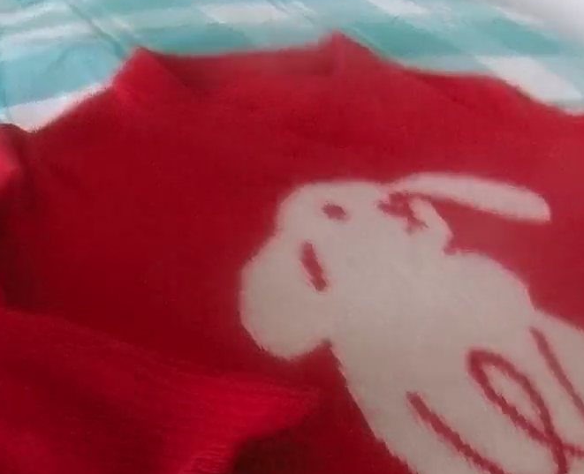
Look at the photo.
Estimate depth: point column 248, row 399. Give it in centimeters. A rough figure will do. 13 centimeters
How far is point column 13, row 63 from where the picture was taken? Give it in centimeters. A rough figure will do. 33 centimeters
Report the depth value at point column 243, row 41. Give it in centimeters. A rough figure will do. 39 centimeters
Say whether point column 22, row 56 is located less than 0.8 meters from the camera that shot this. Yes
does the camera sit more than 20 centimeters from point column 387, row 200 Yes
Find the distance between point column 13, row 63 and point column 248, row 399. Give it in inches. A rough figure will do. 12 inches
